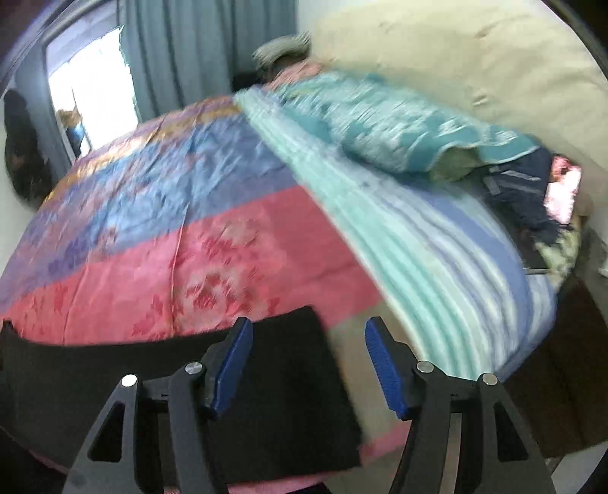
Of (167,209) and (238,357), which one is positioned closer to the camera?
(238,357)

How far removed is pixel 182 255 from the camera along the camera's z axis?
11.25 inches

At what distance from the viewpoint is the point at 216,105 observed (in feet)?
3.355

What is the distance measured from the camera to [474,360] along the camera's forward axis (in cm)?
17.3

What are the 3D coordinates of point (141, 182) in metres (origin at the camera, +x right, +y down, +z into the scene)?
(-0.423, -0.201, 0.465)

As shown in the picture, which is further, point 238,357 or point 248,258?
point 248,258

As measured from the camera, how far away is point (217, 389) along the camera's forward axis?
2.52 inches

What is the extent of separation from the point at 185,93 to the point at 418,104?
2.216 m

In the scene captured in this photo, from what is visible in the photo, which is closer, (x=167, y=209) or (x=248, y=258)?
(x=248, y=258)

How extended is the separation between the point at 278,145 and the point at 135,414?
55.5cm

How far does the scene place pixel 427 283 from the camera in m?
0.217

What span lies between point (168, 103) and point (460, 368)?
8.528ft

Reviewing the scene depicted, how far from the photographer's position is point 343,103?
0.419 metres

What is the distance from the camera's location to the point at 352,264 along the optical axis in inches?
9.80

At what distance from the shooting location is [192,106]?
1105mm

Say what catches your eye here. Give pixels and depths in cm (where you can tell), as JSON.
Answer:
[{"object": "teal blanket", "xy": [399, 125], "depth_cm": 30.9}, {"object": "pants", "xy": [288, 383]}, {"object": "striped sheet", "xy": [437, 266], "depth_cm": 22.8}, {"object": "cream headboard cushion", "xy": [475, 57]}]

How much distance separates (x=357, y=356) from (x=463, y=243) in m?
0.192

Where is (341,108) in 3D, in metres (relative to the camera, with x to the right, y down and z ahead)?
(0.071, -0.317, 0.407)
